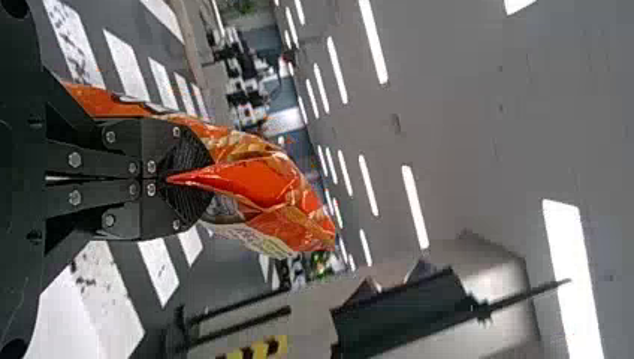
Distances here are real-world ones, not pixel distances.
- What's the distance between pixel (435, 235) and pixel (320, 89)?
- 5.77 metres.
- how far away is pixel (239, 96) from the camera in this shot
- 9.02 metres.
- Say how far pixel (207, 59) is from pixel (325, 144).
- 5.23 metres.
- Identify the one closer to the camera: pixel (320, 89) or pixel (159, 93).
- Pixel (159, 93).
